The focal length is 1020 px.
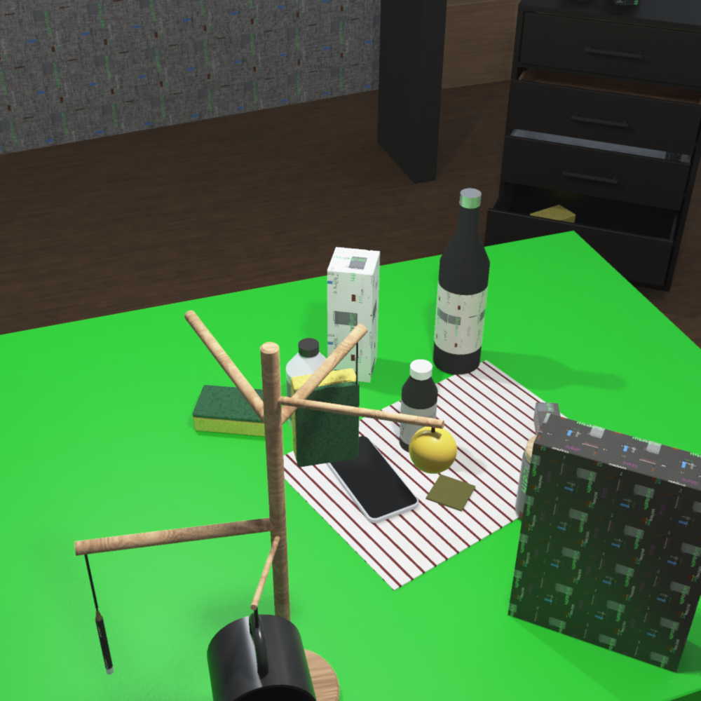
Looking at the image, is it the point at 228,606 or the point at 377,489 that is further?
the point at 377,489

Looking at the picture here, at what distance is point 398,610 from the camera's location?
4.072 feet

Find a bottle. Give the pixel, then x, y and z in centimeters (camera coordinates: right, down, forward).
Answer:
[417,399], at (9.2, 6.7, 140.9)

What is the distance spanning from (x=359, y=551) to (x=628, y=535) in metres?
0.369

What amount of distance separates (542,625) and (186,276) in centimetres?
204.2

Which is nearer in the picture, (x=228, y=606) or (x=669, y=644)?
(x=669, y=644)

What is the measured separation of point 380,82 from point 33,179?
1.270 metres

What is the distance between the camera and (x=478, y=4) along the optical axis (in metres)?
4.079

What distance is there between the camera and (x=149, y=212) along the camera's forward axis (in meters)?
3.373

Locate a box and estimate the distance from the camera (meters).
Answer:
(354,306), 1.525 meters

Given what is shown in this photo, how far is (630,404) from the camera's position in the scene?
156.5cm

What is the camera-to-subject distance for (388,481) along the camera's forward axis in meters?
1.409

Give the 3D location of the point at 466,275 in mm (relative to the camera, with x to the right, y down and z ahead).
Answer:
(172, -111, 1509)

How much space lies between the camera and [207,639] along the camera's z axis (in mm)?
1205

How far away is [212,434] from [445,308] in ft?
1.313

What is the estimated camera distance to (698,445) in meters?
1.491

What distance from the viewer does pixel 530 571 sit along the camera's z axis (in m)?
1.180

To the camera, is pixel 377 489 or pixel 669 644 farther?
pixel 377 489

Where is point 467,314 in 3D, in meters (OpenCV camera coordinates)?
(0.177, -0.055, 1.551)
